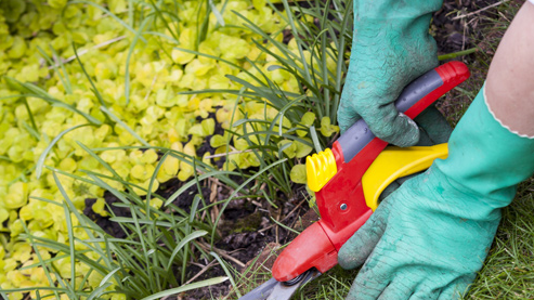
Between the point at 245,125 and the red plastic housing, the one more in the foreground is the red plastic housing.
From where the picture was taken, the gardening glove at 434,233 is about 66.4 cm away.
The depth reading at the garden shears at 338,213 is 67.9 cm.
